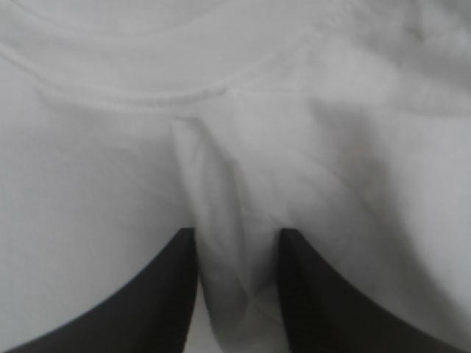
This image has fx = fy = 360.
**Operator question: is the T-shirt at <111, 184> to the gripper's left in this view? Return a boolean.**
True

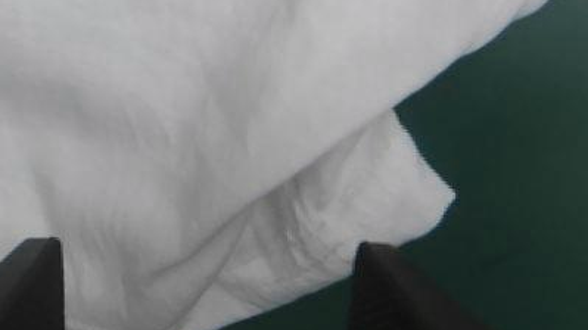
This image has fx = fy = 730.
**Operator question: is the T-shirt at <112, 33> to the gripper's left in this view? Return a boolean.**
True

